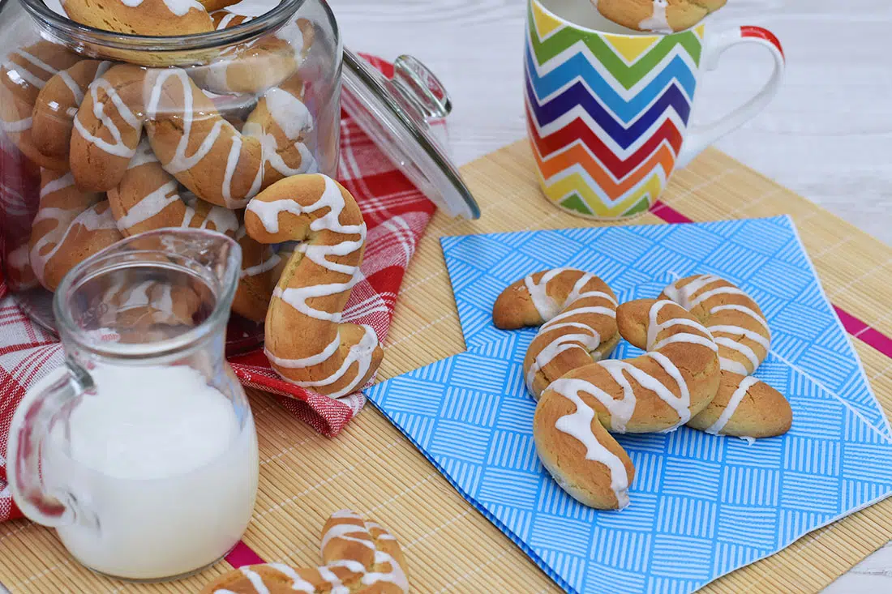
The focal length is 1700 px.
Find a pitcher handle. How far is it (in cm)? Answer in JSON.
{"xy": [33, 443], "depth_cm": 56.7}
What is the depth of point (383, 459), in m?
0.667
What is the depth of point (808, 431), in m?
0.675
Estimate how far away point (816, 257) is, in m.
0.789
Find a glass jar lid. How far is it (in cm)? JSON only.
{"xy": [408, 126], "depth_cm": 70.9}
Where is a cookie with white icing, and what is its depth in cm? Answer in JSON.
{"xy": [186, 135], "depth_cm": 63.9}
